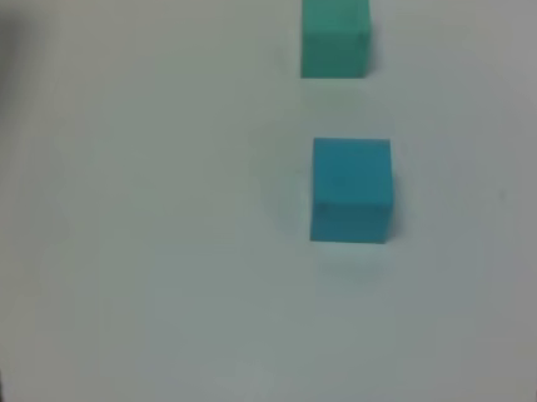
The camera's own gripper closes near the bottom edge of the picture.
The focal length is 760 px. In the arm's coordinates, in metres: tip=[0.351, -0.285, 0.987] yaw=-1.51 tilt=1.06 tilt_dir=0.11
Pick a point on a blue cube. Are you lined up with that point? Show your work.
Blue cube: pixel (351, 188)
Where the gripper would land, going straight down: below the picture
Gap right in the picture ≈ 0.047 m
Gap up in the picture ≈ 0.186 m
Picture right, in the arm's axes = (cos(yaw), sin(yaw)) = (cos(-1.51), sin(-1.51)) = (0.061, -0.998)
Picture up, in the arm's axes = (-sin(yaw), cos(yaw)) = (0.998, 0.061)
Move = gap right × picture right + gap up × picture up = 0.047 × (0.061, -0.998) + 0.186 × (0.998, 0.061) = (0.188, -0.036) m
Target = tip + move = (0.351, -0.285) + (0.188, -0.036) = (0.539, -0.321) m
Distance to move = √(0.188² + (-0.036)²) = 0.191 m
Lined up (within 0.02 m)? 0.191 ≥ 0.02, so no
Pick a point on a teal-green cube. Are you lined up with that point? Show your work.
Teal-green cube: pixel (336, 30)
Where the gripper would land, going straight down: below the picture
Gap right in the picture ≈ 0.050 m
Gap up in the picture ≈ 0.299 m
Picture right, in the arm's axes = (cos(yaw), sin(yaw)) = (cos(-1.51), sin(-1.51)) = (0.061, -0.998)
Picture up, in the arm's axes = (-sin(yaw), cos(yaw)) = (0.998, 0.061)
Move = gap right × picture right + gap up × picture up = 0.050 × (0.061, -0.998) + 0.299 × (0.998, 0.061) = (0.301, -0.032) m
Target = tip + move = (0.351, -0.285) + (0.301, -0.032) = (0.652, -0.317) m
Distance to move = √(0.301² + (-0.032)²) = 0.303 m
Lined up (within 0.02 m)? 0.303 ≥ 0.02, so no
